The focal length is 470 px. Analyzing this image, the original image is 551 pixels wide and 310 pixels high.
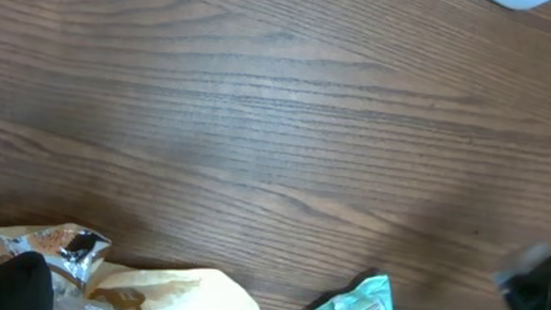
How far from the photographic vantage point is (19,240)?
0.28 metres

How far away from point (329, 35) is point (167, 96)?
13.8 centimetres

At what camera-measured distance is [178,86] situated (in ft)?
1.16

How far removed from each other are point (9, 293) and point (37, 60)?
290 millimetres

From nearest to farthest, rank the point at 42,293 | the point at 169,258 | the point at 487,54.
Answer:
1. the point at 42,293
2. the point at 169,258
3. the point at 487,54

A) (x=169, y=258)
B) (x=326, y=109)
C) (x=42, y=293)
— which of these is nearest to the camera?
(x=42, y=293)

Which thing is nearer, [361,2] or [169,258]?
[169,258]

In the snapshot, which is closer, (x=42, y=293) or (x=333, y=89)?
(x=42, y=293)

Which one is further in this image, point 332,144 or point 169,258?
point 332,144

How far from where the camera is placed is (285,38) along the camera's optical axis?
1.219 feet

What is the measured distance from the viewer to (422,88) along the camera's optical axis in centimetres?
40.5

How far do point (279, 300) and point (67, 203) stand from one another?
176 mm

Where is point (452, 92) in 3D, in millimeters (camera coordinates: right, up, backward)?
(159, 56, -413)

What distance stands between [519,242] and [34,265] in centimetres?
45.0

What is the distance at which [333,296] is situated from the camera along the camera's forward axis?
39.7 cm

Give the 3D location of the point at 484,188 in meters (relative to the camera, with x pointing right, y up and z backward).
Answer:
(0.192, -0.030, -0.428)

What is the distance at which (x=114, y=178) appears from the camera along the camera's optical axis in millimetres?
348

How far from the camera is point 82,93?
33.7 centimetres

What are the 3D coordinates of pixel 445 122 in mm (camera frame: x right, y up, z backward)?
(151, 29, -413)

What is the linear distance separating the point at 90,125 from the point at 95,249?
0.313ft

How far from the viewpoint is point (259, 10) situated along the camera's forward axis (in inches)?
14.36

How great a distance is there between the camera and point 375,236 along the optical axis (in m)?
0.40

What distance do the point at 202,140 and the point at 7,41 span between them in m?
0.15
